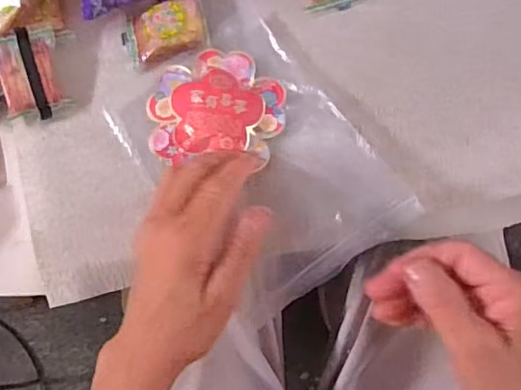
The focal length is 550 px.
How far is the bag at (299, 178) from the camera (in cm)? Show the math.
Endpoints: (216, 26), (374, 245)
Physical size ≈ 18.9 cm
Size in pixels = √((374 - 216)² + (245 - 26)²) = 270 px
Depth = focal length × physical size / size in pixels = 550 × 18.9 / 270 = 38.5 cm
